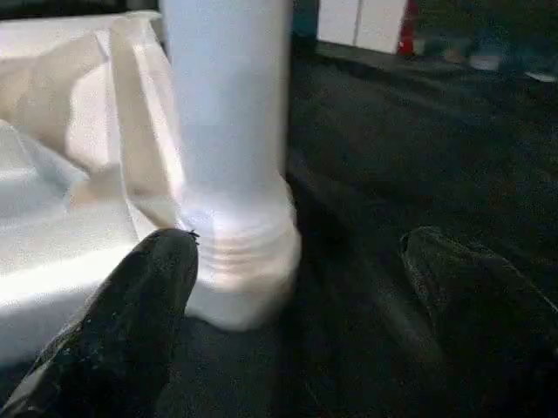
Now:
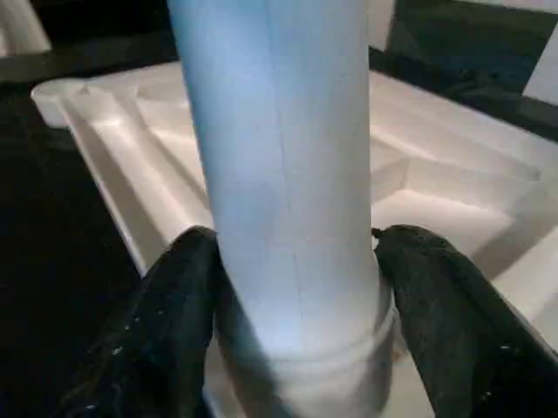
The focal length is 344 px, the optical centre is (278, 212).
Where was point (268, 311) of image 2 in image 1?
out of view
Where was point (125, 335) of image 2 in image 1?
on the gripper
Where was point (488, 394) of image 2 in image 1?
on the gripper
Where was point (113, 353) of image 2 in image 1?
on the gripper
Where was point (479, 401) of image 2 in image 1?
on the gripper
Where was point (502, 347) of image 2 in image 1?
on the gripper
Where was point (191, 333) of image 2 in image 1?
on the gripper
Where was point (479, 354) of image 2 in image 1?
on the gripper
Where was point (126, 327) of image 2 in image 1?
on the gripper
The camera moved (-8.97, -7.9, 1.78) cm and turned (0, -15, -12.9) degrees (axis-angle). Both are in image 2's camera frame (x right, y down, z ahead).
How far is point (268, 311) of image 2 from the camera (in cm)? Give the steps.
Same point in image 1: out of view, so can't triangulate
Depth by eye ≈ 8.1 cm
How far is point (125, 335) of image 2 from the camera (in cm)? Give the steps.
Same point in image 1: it moves with the camera, so can't triangulate
Depth by eye ≈ 6.1 cm
